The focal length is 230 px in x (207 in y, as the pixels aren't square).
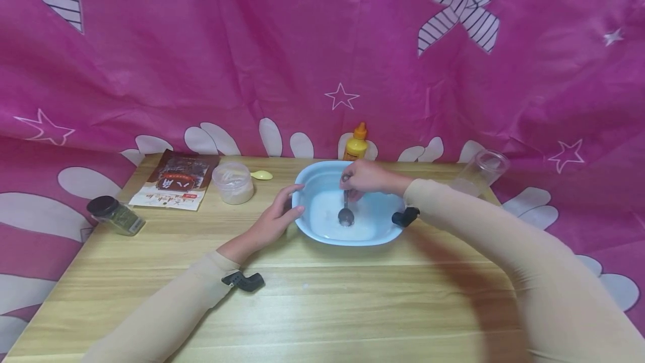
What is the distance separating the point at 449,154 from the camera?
2.382ft

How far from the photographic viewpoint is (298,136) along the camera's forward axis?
0.656 meters

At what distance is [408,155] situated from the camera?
745 mm

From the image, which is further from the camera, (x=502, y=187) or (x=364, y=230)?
(x=502, y=187)

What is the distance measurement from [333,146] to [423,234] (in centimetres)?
35.6

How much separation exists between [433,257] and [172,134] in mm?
702

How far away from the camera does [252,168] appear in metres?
0.664

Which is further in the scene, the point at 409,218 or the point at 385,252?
the point at 385,252

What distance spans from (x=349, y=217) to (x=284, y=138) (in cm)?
30.3

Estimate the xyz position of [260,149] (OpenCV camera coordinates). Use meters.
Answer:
(-0.193, -0.101, 0.665)

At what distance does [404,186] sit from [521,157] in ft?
1.304

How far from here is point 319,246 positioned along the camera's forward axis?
0.536 metres

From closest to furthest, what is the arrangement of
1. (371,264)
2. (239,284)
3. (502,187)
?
(239,284)
(371,264)
(502,187)

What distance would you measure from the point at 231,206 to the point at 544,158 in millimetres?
731

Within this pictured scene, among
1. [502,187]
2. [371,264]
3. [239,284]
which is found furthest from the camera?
[502,187]

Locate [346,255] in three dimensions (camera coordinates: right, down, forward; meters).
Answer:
(0.040, 0.184, 0.530)

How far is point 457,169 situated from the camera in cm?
74.8

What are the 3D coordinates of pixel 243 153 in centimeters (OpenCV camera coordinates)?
(-25.1, -9.0, 68.9)

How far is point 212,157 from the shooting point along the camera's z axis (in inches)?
26.30

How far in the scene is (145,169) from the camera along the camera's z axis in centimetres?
61.4

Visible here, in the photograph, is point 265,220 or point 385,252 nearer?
point 265,220

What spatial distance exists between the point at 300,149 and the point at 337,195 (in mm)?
193

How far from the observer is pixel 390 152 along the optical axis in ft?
2.334
